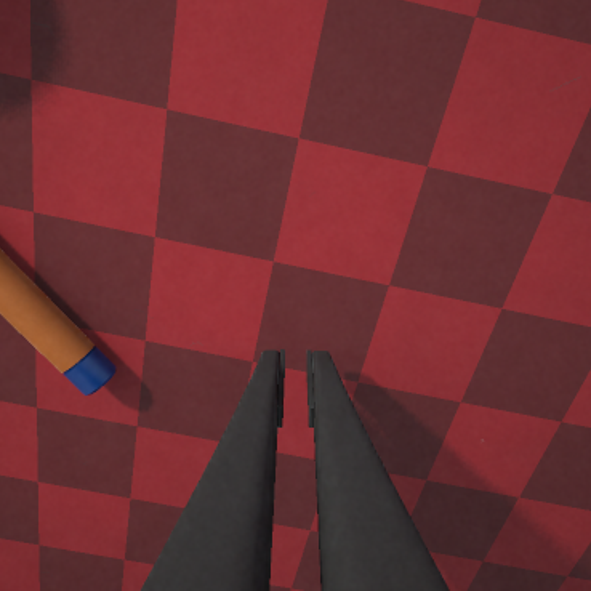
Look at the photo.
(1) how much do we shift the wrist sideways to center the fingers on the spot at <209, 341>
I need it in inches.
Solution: Estimate: 1.3 in left.
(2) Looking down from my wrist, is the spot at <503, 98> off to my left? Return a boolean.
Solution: false
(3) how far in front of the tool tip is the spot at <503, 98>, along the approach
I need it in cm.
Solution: Estimated 1.7 cm.
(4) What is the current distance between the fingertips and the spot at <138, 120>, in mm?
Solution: Around 90 mm to the spot at <138, 120>.
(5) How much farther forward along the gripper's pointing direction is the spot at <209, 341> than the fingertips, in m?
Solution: Roughly 0.014 m ahead of the tips.
